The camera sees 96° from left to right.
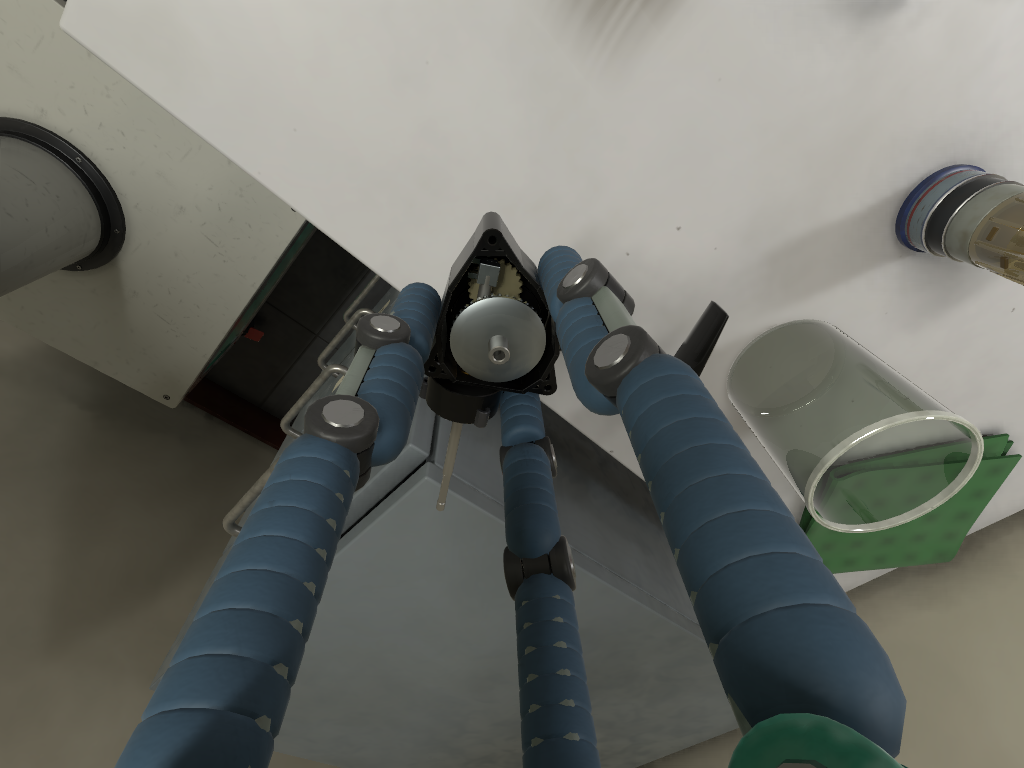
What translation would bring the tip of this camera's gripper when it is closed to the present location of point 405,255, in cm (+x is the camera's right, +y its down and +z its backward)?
(-5.9, -6.0, -11.0)

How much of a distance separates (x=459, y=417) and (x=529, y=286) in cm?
5.5

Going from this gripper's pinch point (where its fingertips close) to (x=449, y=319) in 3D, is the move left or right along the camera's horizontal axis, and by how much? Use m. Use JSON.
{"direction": "left", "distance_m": 0.020}

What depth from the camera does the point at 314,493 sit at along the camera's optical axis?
0.267ft

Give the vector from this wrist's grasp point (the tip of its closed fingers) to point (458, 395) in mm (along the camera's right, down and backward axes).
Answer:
(-15, 21, 1)

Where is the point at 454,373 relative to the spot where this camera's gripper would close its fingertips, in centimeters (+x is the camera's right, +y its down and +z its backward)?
(-1.7, 1.3, -0.4)

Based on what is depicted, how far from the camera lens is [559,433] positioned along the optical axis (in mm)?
464

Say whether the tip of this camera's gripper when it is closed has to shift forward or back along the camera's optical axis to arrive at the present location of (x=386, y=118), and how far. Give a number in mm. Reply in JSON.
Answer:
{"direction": "forward", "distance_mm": 71}

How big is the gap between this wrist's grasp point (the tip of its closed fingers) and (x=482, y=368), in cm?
1.3

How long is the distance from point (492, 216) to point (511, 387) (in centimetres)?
6.0

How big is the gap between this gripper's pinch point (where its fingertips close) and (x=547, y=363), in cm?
2.0

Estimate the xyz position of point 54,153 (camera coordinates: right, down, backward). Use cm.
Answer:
(-57.8, -29.1, -58.8)

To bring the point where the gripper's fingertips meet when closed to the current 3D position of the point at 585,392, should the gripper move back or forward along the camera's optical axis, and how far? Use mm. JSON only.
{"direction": "back", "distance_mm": 67}

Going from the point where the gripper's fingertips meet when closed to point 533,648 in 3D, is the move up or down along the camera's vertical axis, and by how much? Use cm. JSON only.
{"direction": "down", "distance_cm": 7.9}

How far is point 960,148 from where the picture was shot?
257 mm

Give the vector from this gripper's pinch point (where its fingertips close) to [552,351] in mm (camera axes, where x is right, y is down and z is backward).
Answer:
(19, 5, -2)

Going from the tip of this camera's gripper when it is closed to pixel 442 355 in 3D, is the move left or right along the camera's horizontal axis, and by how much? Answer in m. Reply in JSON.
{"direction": "left", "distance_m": 0.020}

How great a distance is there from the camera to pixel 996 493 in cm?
42.3

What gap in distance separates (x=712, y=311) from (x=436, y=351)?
10.4cm

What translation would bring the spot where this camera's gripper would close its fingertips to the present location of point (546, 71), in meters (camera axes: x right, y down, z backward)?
(0.021, -0.137, -0.063)
